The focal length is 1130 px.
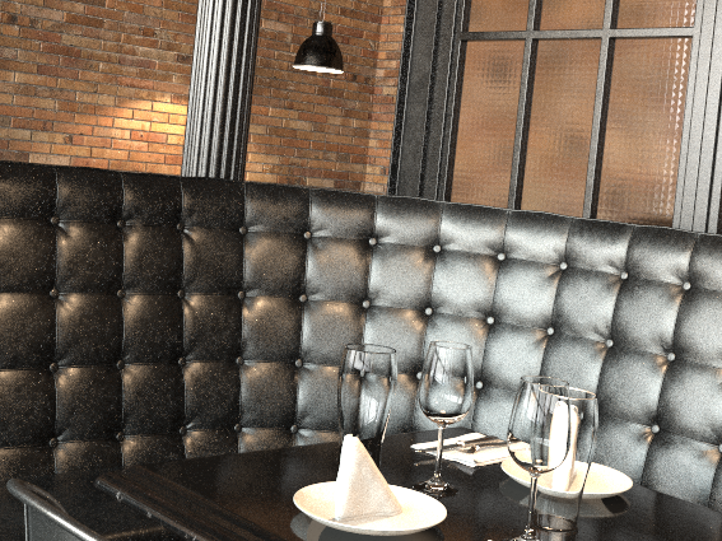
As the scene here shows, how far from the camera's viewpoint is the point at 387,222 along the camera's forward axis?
3121 millimetres

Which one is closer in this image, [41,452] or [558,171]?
[41,452]

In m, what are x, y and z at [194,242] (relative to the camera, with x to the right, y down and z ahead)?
(-0.44, -0.07, 2.97)

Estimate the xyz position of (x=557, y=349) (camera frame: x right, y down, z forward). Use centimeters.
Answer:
(50, 20, 290)

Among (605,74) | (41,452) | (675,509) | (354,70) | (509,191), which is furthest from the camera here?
(354,70)

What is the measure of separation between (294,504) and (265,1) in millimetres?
7055

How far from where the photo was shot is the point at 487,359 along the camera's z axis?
3007 mm

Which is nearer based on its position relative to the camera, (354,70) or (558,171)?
(558,171)

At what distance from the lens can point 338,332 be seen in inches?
121

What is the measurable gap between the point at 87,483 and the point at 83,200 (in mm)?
670

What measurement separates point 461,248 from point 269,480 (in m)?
1.34

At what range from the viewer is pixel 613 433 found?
2746mm

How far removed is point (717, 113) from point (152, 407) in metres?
1.72

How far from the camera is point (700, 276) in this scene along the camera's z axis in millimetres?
2661

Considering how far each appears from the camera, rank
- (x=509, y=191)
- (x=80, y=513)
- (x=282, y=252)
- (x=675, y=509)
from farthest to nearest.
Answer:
1. (x=509, y=191)
2. (x=282, y=252)
3. (x=80, y=513)
4. (x=675, y=509)

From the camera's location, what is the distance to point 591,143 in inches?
136

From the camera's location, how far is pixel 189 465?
1922mm

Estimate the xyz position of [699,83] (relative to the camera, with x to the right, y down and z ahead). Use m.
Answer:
(0.96, -0.53, 3.15)

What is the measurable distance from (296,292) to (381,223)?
301mm

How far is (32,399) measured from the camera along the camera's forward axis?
105 inches

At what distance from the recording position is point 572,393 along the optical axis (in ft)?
5.95

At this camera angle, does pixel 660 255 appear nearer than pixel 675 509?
No

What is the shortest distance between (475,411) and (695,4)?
1.33 m
